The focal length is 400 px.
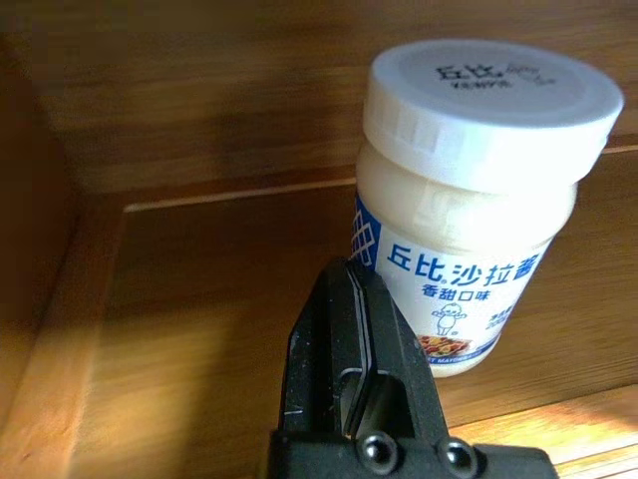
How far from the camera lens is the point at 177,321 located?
0.529 feet

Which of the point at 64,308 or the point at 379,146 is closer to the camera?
the point at 379,146

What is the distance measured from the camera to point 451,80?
3.17 inches

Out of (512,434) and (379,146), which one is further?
(512,434)

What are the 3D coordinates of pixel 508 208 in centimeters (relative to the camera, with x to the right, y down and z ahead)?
(4.2, -0.7, 8.6)

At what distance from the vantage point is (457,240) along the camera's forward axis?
0.292 ft

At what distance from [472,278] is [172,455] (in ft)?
0.347

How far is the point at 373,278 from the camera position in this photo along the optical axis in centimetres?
9.8

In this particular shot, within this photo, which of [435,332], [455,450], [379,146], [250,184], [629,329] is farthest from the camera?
[250,184]

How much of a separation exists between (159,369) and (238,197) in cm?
10.4

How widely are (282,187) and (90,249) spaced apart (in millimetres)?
103

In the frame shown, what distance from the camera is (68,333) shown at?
0.156 metres

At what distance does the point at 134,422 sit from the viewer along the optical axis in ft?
0.429

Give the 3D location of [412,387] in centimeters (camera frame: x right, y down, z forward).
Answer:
(1.7, 2.6, 6.9)

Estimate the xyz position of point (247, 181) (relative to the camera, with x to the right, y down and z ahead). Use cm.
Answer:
(-4.0, -3.4, 22.4)

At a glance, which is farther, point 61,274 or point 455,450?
point 61,274

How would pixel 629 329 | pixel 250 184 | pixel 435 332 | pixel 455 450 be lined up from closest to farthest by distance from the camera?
pixel 455 450, pixel 435 332, pixel 629 329, pixel 250 184

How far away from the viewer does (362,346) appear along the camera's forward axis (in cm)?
7.5

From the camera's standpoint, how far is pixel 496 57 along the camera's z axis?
0.298 ft

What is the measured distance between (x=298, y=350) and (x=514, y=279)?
0.063 metres

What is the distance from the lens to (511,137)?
7.5 centimetres

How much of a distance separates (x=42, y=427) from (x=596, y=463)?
0.588 ft

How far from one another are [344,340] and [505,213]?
0.151ft
